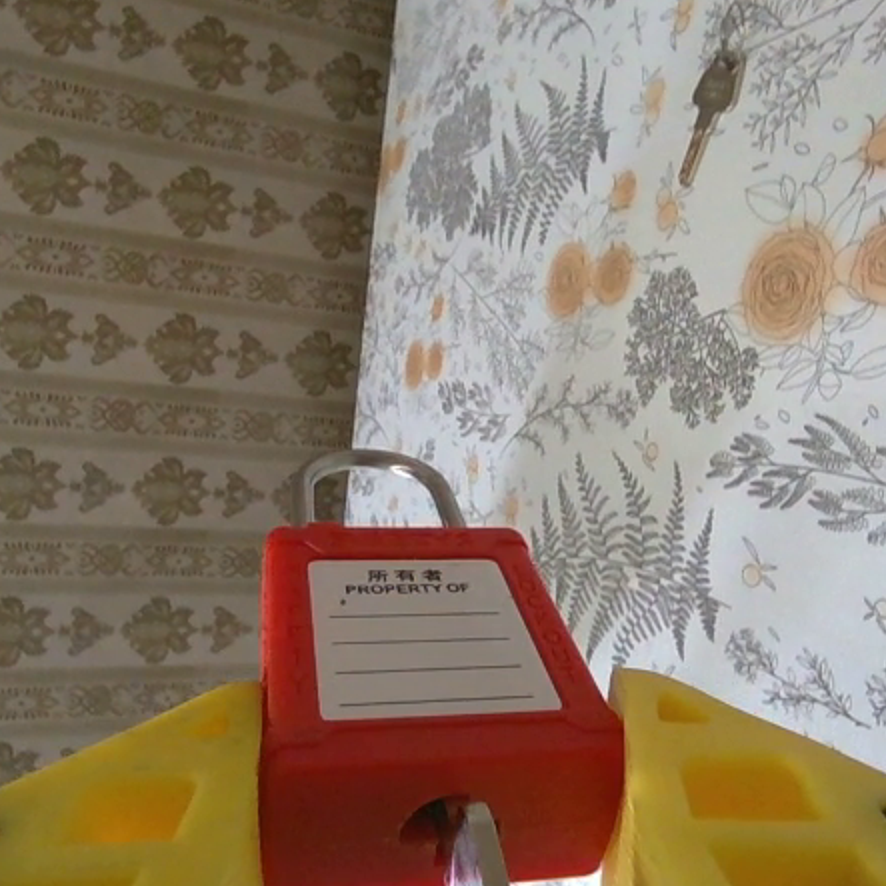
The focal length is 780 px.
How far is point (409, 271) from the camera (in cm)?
63.7
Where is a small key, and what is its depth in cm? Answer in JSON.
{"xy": [719, 87], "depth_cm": 31.0}
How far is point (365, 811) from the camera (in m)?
0.078
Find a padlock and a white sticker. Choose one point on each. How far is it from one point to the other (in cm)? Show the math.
Padlock: pixel (429, 685), depth ≈ 8.5 cm
White sticker: pixel (421, 637), depth ≈ 9.2 cm
Difference in the image plane ≈ 0.3 cm
Depth difference = 9.2 − 8.5 = 0.7 cm
Total distance = √(difference in the image plane² + depth difference²) = √(0.3² + 0.7²) = 0.8 cm
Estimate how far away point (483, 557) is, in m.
0.108
